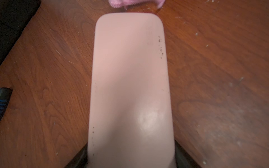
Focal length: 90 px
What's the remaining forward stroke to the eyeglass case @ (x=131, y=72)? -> Approximately 30 mm.
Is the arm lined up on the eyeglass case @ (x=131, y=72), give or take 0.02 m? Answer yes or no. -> No.
